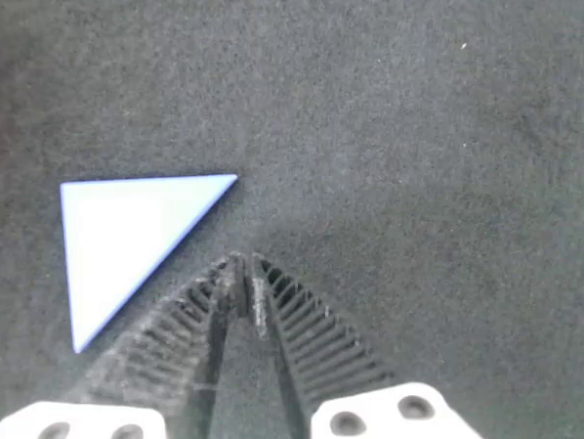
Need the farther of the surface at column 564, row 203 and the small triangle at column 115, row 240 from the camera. The surface at column 564, row 203 is farther.
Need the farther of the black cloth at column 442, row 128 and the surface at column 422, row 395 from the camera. The black cloth at column 442, row 128 is farther.
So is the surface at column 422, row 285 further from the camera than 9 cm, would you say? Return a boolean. True
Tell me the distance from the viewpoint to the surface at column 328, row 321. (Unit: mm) The camera is 100 mm from the surface at column 328, row 321.
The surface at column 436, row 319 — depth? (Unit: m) The surface at column 436, row 319 sits about 0.150 m away.
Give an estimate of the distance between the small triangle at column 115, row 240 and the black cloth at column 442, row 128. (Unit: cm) About 10.9 cm.
